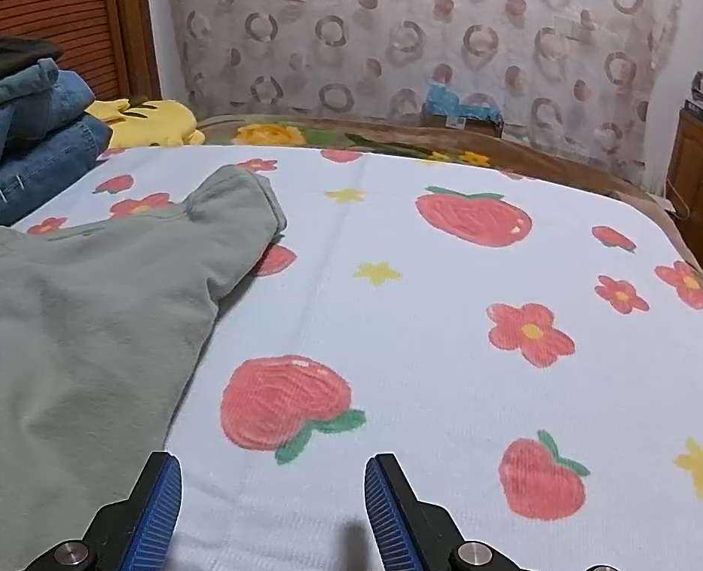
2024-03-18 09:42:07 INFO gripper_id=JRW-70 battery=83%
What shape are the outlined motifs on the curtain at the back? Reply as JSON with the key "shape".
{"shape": "ring"}

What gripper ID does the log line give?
The gripper ID in the log line is JRW-70.

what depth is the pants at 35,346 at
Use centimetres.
about 16.5 cm

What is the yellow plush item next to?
The yellow plush item is next to the stack of folded jeans.

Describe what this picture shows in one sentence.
A two-fingered gripper is held over a bed with a patterned white cover, with clothes on the left and a curtain in the background.

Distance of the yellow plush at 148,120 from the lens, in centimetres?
about 105.4 cm

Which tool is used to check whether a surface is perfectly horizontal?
A spirit level

